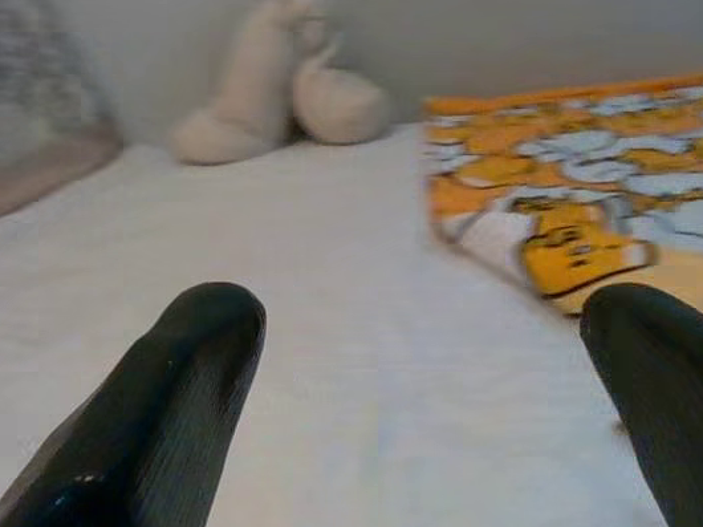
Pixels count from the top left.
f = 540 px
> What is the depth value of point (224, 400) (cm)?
8.6 cm
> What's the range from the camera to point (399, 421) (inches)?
14.6 in
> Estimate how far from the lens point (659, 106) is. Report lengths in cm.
92.6 cm
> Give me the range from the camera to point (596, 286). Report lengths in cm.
42.3 cm
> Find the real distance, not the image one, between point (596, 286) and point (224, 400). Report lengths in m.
0.402 m
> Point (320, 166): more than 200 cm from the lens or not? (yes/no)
no
